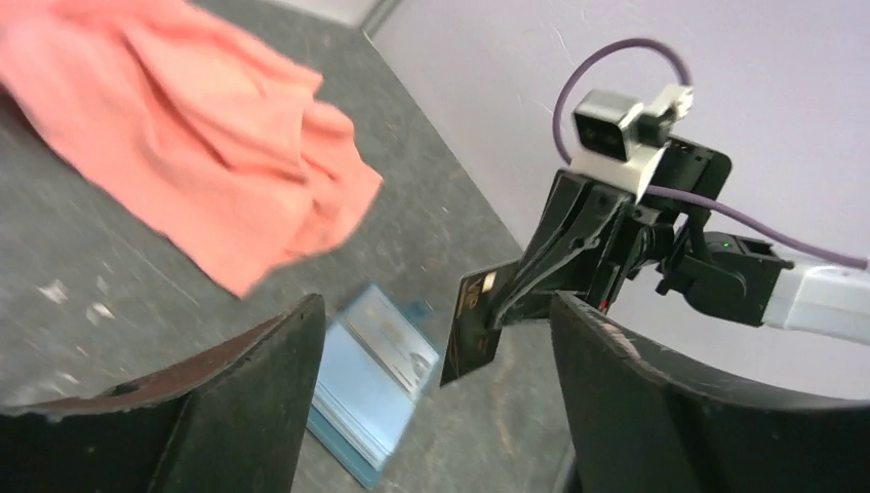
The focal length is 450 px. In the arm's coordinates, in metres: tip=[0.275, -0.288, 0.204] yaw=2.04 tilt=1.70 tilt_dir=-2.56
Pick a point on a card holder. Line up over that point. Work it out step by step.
Card holder: at (371, 385)
Spot straight below the gripper: (201, 480)
Gap right in the image ≈ 0.091 m
Gap up in the image ≈ 0.088 m
Image right, in the arm's axes = (cos(yaw), sin(yaw)) = (cos(2.04), sin(2.04)) = (-0.452, 0.892)
Image up, in the arm's axes = (-sin(yaw), cos(yaw)) = (-0.892, -0.452)
Move = gap right × image right + gap up × image up = 0.091 × (-0.452, 0.892) + 0.088 × (-0.892, -0.452) = (-0.120, 0.041) m
Target = tip + move = (0.275, -0.288) + (-0.120, 0.041) = (0.155, -0.247) m
Length of the move = √((-0.120)² + 0.041²) = 0.127 m
Lined up already (within 0.02 m)? 0.127 ≥ 0.02, so no
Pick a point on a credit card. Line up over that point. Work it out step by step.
Credit card: at (474, 327)
Spot straight below the gripper: (201, 480)
Gap right in the image ≈ 0.092 m
Gap up in the image ≈ 0.079 m
Image right, in the arm's axes = (cos(yaw), sin(yaw)) = (cos(2.04), sin(2.04)) = (-0.452, 0.892)
Image up, in the arm's axes = (-sin(yaw), cos(yaw)) = (-0.892, -0.452)
Move = gap right × image right + gap up × image up = 0.092 × (-0.452, 0.892) + 0.079 × (-0.892, -0.452) = (-0.112, 0.046) m
Target = tip + move = (0.275, -0.288) + (-0.112, 0.046) = (0.163, -0.242) m
Length of the move = √((-0.112)² + 0.046²) = 0.121 m
Lined up already (within 0.02 m)? 0.121 ≥ 0.02, so no
